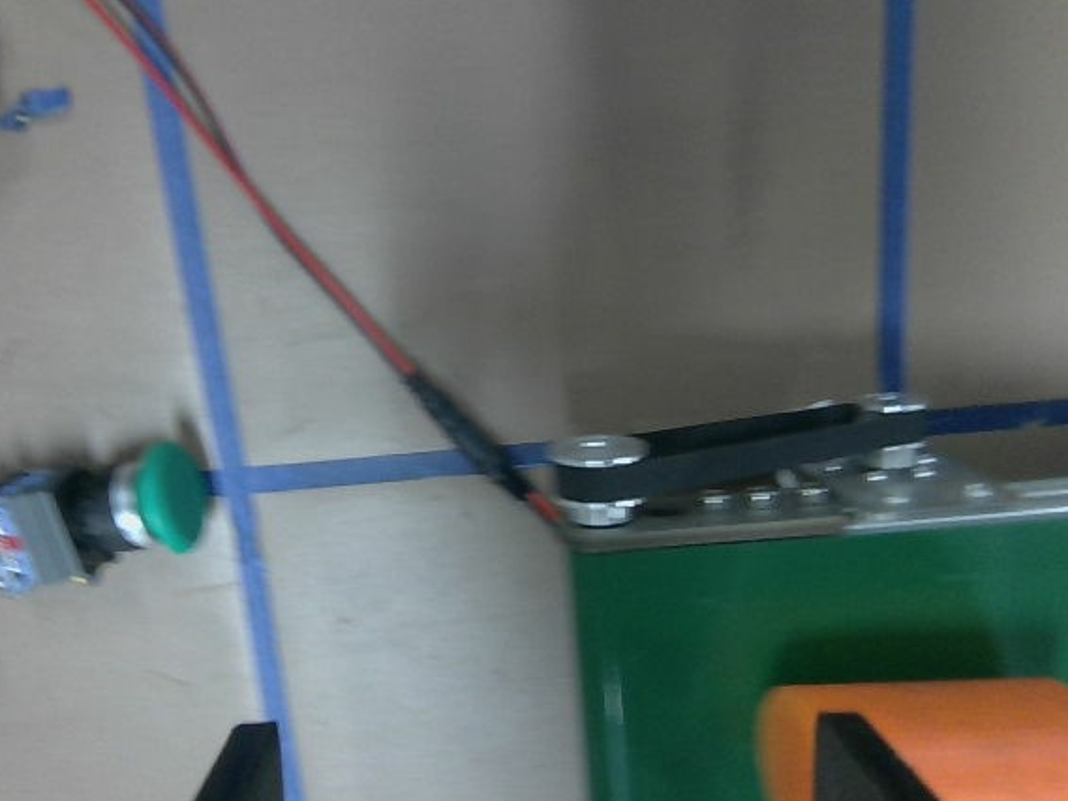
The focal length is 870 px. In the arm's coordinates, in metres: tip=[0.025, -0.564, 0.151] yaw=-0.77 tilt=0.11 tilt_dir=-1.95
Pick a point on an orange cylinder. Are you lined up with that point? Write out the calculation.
Orange cylinder: at (982, 741)
Going straight down, the gripper lands at: (490, 489)
Offset right in the image: about 0.125 m
Offset up in the image: about -0.044 m
Image right, in the arm's axes = (cos(yaw), sin(yaw)) = (cos(-0.77), sin(-0.77)) = (0.718, -0.696)
Image up, in the arm's axes = (-sin(yaw), cos(yaw)) = (0.696, 0.718)
Move = offset right * image right + offset up * image up = 0.125 * (0.718, -0.696) + (-0.044) * (0.696, 0.718) = (0.059, -0.119) m
Goal = tip + move = (0.025, -0.564) + (0.059, -0.119) = (0.084, -0.683) m
Distance to move = sqrt(0.059^2 + (-0.119)^2) = 0.133 m
Lined up (within 0.02 m)? 0.133 >= 0.02, so no
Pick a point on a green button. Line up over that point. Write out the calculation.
Green button: at (169, 486)
Going straight down, the gripper lands at: (490, 489)
Offset right in the image: about -0.107 m
Offset up in the image: about 0.013 m
Image right, in the arm's axes = (cos(yaw), sin(yaw)) = (cos(-0.77), sin(-0.77)) = (0.718, -0.696)
Image up, in the arm's axes = (-sin(yaw), cos(yaw)) = (0.696, 0.718)
Move = offset right * image right + offset up * image up = -0.107 * (0.718, -0.696) + 0.013 * (0.696, 0.718) = (-0.068, 0.084) m
Goal = tip + move = (0.025, -0.564) + (-0.068, 0.084) = (-0.043, -0.480) m
Distance to move = sqrt((-0.068)^2 + 0.084^2) = 0.108 m
Lined up before moving (within 0.02 m)? 0.108 >= 0.02, so no
